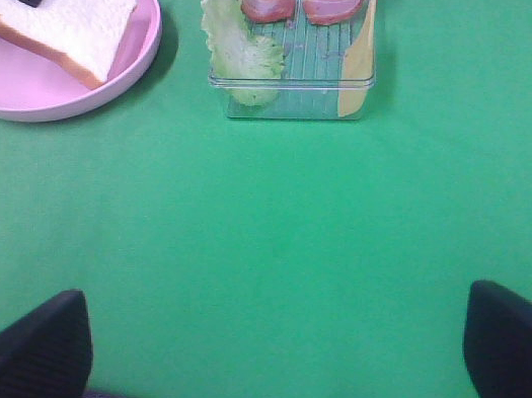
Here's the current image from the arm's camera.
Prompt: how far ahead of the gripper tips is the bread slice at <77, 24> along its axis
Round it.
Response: Close to 39cm.

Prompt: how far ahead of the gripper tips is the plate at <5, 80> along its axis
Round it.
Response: Close to 38cm.

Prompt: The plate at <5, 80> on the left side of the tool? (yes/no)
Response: yes

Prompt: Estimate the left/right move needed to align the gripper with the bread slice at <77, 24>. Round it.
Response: Something like 17cm to the left.

